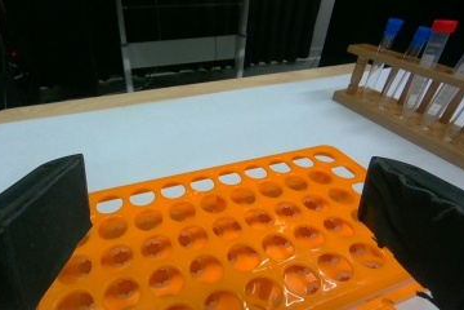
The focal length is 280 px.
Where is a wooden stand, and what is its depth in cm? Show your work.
Position in the image: (453, 150)
Edge pixels: (397, 132), (429, 70)
Apparent size = sqrt((429 - 397)**2 + (132 - 70)**2) = 70 px
True size ~ 8.0 cm
Distance from the camera = focal length * true size / apparent size = 280 * 8.0 / 70 = 32.0 cm
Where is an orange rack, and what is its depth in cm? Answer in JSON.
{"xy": [240, 235], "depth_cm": 17.1}
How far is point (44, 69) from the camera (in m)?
1.785
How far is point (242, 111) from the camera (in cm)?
41.6
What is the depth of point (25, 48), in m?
1.744
